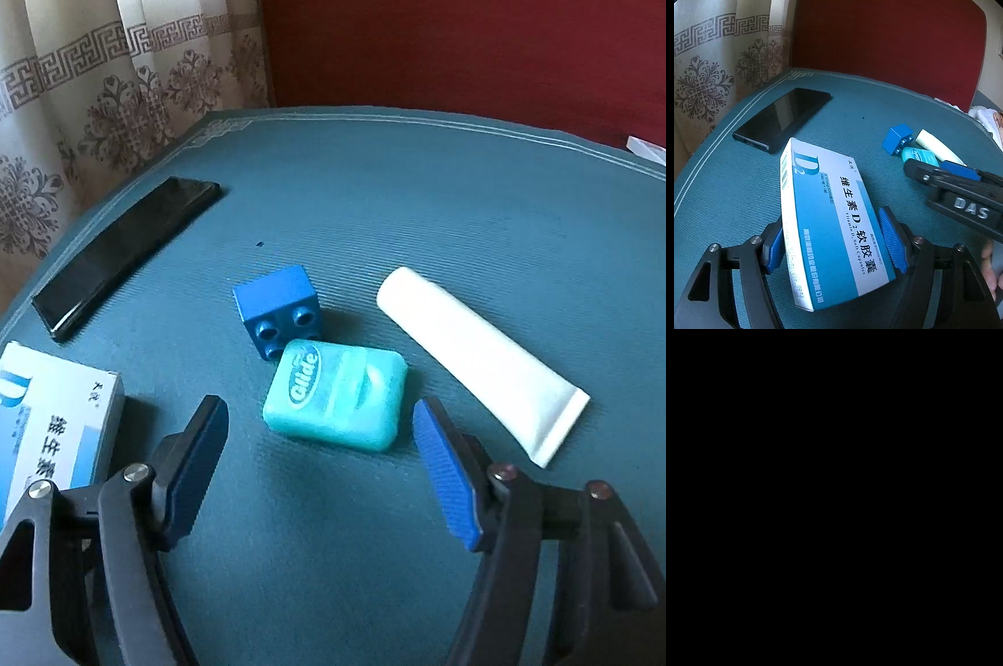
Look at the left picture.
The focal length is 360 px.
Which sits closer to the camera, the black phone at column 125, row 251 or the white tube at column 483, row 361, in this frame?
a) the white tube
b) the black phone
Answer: a
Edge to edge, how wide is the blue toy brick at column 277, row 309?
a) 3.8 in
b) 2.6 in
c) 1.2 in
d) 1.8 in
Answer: c
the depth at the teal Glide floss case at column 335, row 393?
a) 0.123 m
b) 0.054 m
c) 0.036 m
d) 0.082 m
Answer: a
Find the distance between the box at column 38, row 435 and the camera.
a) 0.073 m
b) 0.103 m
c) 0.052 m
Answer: b
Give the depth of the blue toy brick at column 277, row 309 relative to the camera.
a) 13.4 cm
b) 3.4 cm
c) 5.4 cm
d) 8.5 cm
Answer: a
